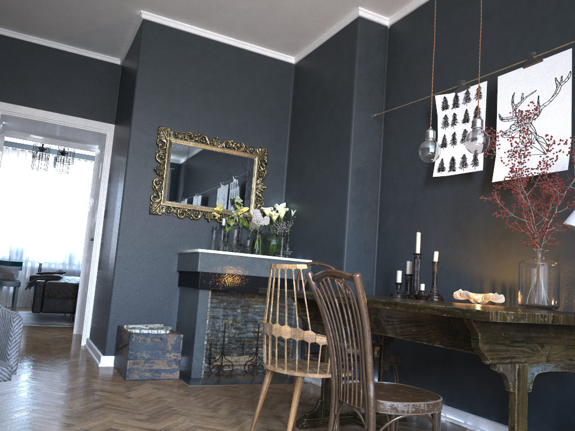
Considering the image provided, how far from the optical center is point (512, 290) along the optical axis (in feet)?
9.18

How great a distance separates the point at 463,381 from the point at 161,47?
3590mm

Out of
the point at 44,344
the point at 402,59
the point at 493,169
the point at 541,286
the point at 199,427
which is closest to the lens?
the point at 541,286

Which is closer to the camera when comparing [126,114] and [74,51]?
[126,114]

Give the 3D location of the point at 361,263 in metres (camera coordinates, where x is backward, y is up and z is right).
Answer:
(-3.86, -0.31, 0.58)

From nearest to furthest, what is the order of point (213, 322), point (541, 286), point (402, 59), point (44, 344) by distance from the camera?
point (541, 286)
point (402, 59)
point (213, 322)
point (44, 344)

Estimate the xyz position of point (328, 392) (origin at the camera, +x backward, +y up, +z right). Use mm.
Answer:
(-2747, -934, 225)

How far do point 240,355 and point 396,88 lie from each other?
2.65 m

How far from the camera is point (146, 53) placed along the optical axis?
432cm

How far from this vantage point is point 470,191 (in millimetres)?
3159

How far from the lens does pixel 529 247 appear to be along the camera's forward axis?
2734 mm

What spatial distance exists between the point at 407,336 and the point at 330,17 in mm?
3058

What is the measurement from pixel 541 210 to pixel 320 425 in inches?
65.6

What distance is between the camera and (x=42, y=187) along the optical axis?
29.4 feet

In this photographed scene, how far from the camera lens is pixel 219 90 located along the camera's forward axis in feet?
15.1

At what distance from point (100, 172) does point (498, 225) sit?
468 cm

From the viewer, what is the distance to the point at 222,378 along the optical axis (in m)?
3.80

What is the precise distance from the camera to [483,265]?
9.83 ft

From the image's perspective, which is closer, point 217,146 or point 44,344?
point 217,146

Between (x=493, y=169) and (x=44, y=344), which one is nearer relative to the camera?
(x=493, y=169)

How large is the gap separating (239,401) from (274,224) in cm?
177

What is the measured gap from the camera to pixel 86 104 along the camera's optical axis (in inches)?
202

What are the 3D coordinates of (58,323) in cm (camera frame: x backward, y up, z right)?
(-668, -134, -307)
